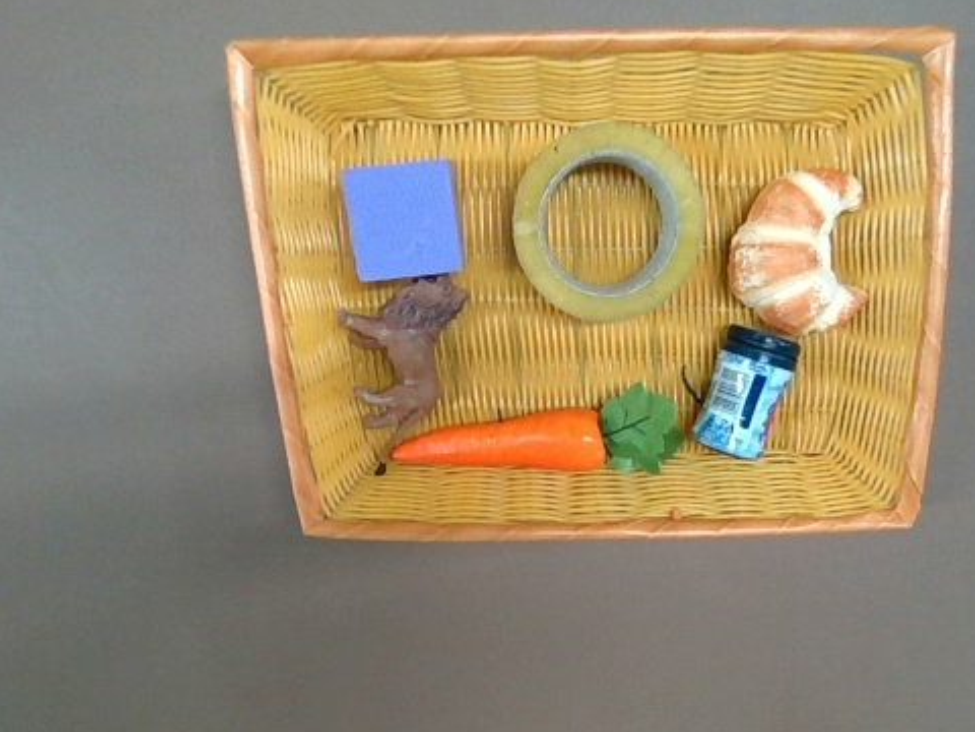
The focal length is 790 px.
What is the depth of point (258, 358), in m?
0.526
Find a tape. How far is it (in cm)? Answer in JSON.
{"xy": [632, 147], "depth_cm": 46.1}
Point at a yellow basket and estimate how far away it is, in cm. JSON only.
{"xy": [754, 106], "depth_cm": 46.5}
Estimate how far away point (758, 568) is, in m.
0.567
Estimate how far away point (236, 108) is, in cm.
42.3
